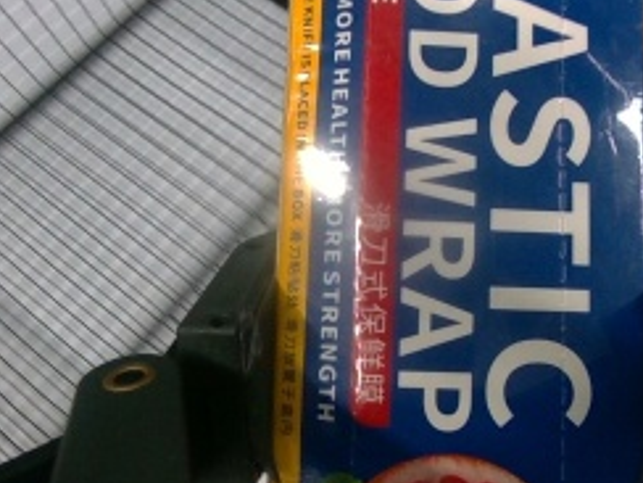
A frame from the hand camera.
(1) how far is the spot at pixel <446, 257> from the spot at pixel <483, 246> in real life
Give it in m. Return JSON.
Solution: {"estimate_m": 0.005}
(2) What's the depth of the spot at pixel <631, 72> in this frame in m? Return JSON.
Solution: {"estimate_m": 0.067}
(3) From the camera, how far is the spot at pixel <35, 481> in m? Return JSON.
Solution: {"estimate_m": 0.062}
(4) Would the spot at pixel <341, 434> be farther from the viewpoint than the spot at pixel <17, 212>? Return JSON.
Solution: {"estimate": false}
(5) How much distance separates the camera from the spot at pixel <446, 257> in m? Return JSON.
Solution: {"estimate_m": 0.068}
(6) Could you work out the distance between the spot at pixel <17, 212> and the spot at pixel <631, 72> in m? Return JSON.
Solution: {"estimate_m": 0.357}
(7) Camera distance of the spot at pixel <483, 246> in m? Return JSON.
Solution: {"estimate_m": 0.067}
